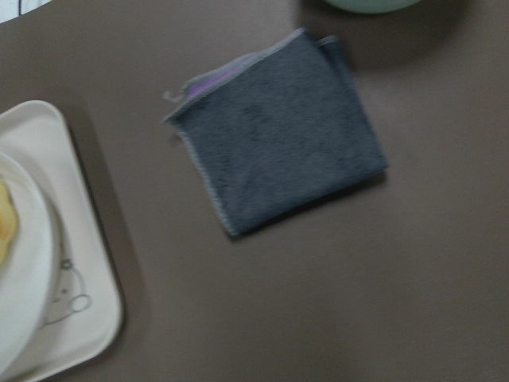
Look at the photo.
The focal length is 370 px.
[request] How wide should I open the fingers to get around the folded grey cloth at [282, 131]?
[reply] Approx. 132 millimeters.
